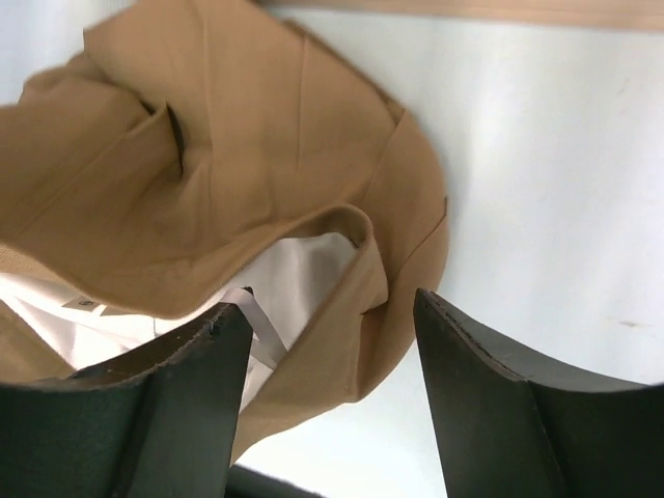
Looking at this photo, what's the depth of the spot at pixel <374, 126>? 23.7 cm
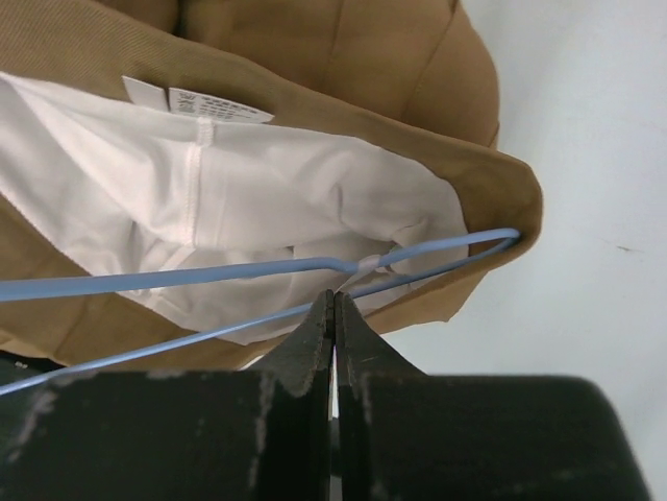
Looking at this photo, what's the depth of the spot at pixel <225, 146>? 18.2 cm
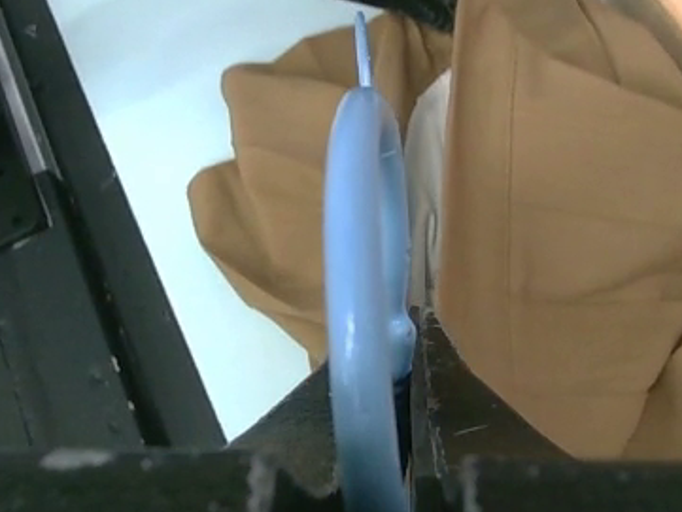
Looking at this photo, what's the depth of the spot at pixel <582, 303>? 35.9 cm
